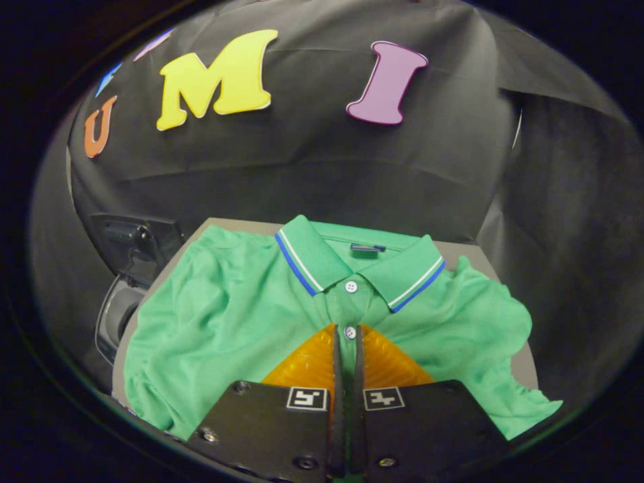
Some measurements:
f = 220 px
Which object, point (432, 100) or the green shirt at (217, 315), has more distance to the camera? point (432, 100)
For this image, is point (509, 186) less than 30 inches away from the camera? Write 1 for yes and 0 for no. 1
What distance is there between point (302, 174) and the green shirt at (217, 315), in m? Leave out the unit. 0.469
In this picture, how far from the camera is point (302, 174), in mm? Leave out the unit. 532
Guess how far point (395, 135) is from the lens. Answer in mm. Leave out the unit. 438
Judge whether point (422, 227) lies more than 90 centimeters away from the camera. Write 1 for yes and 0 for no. 0
